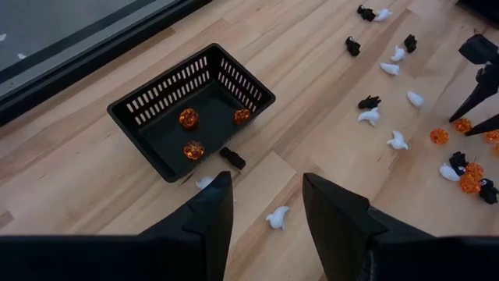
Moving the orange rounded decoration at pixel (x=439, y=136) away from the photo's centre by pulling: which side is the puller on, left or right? right
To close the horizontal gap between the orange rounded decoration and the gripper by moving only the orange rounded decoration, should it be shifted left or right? left
